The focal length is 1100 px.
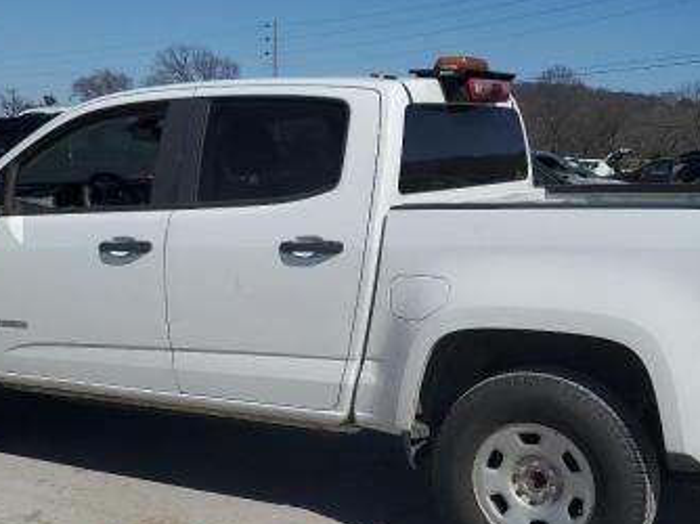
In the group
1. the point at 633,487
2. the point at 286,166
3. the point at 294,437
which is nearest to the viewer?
the point at 633,487

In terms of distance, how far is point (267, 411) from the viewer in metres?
4.66

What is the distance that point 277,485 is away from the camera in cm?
537

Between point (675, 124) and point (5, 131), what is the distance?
57435 mm

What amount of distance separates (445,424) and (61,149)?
2.35m

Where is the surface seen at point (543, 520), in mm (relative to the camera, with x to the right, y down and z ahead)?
(728, 971, 4056)

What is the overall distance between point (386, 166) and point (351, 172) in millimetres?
147

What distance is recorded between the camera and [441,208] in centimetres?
422

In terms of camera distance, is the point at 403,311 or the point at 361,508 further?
the point at 361,508

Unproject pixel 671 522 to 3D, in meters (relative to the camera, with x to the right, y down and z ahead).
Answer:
(1.46, 1.18, 4.87)

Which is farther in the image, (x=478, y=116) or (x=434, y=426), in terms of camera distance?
(x=478, y=116)

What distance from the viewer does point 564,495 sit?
13.2 feet

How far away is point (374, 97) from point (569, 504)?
181cm

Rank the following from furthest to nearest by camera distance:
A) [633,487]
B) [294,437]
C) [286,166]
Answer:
[294,437] → [286,166] → [633,487]

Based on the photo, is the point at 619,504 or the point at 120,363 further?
the point at 120,363

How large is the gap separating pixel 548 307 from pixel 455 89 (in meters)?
1.46

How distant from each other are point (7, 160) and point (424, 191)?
2078 millimetres

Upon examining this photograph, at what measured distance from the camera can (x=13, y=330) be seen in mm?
5315

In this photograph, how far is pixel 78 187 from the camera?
535 cm

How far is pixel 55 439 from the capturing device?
6.19m

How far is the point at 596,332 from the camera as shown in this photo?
152 inches

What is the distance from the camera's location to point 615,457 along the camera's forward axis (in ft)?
12.6

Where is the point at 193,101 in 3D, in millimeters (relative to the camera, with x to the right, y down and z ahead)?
(-689, -705, 4957)
